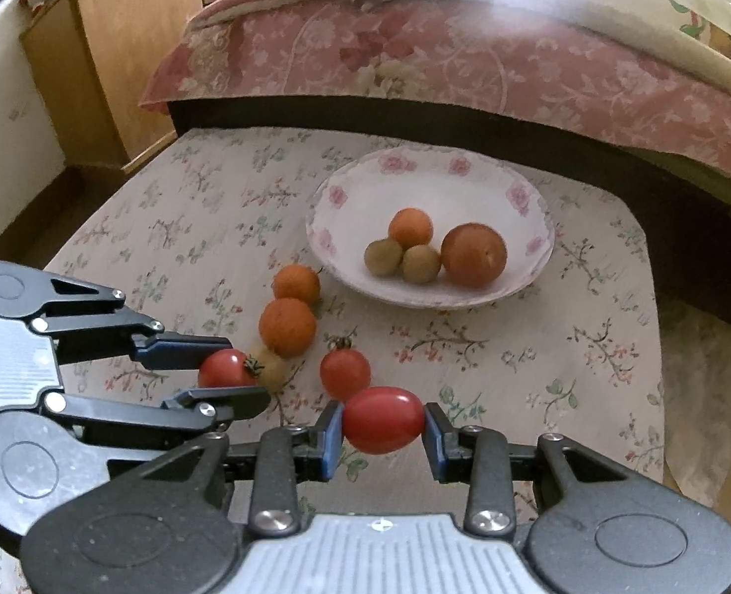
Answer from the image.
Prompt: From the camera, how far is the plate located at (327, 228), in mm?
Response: About 273 millimeters.

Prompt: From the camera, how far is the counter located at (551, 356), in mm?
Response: About 214 millimeters.

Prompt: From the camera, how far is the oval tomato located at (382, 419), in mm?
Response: About 129 millimeters.

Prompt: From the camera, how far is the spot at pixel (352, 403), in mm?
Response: About 136 millimeters.

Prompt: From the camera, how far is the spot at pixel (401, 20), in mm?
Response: About 299 millimeters.

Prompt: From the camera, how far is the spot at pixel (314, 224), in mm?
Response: About 263 millimeters.

